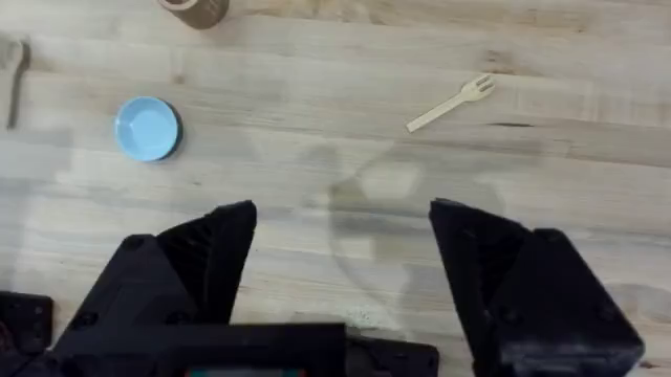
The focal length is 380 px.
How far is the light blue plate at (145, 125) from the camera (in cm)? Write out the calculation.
Real span: about 7.7 cm
Opposite edges: (147, 97), (147, 160)
Span in the image = 160 - 97 = 63 px
Distance = focal length * real span / span in the image = 380 * 7.7 / 63 = 46.4 cm
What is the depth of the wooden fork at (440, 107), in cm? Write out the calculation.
Real span: about 11.1 cm
Opposite edges: (408, 123), (493, 81)
Span in the image = sqrt((493 - 408)^2 + (123 - 81)^2) = 95 px
Distance = focal length * real span / span in the image = 380 * 11.1 / 95 = 44.4 cm
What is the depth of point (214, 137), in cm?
47.7
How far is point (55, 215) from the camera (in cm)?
49.2
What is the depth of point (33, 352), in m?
0.490
